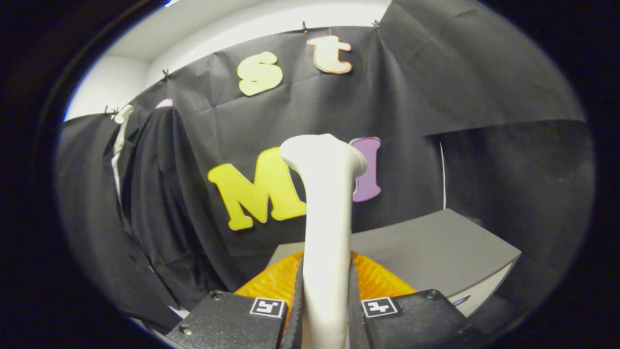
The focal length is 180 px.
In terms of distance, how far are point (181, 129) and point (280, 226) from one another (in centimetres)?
54.8

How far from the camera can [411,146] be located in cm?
63.5

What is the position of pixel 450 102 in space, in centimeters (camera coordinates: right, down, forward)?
(42.7, -26.8, 39.6)

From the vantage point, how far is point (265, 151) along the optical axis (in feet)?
2.24

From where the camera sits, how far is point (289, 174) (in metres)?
0.69

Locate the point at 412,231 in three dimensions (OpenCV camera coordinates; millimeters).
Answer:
(268, 173, 405)

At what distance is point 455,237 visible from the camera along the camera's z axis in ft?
0.97

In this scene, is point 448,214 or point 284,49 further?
point 284,49

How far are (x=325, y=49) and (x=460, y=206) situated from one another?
953 mm

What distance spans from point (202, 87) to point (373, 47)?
2.697 feet

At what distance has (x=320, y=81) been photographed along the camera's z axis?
2.103 feet

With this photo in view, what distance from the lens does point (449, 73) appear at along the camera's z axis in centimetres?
33.5

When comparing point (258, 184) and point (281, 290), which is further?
point (258, 184)

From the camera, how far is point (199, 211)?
0.32 metres

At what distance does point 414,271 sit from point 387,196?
483 millimetres

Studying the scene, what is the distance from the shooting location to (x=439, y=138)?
592mm

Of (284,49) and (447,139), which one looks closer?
(447,139)
